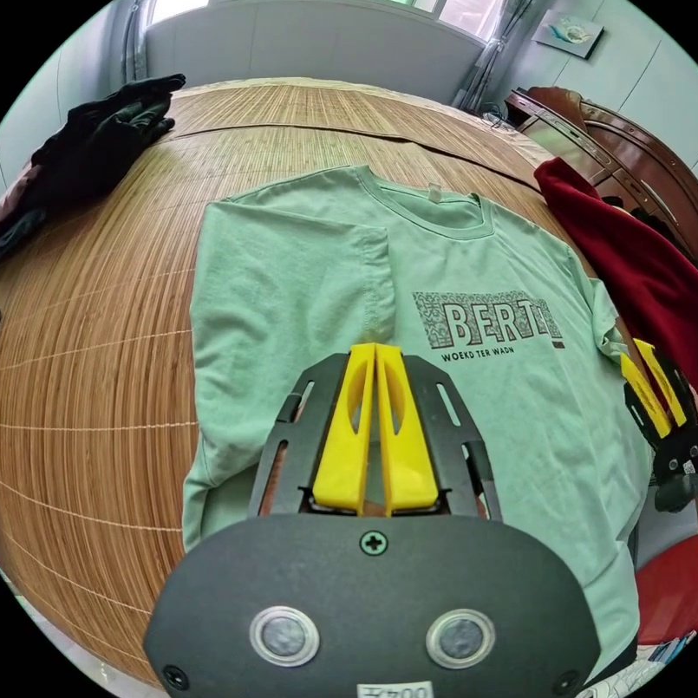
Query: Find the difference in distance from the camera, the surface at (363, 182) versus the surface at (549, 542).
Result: Roughly 166 millimetres farther from the camera.
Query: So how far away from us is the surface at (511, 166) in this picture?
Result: 601 millimetres or so.
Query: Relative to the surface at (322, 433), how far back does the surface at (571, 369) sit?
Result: The surface at (571, 369) is farther by 163 millimetres.
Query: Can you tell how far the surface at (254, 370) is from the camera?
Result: Roughly 174 millimetres.
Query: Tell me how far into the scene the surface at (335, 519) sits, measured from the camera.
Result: It's 50 millimetres away.
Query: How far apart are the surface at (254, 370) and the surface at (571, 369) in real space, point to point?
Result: About 373 millimetres, straight-line.
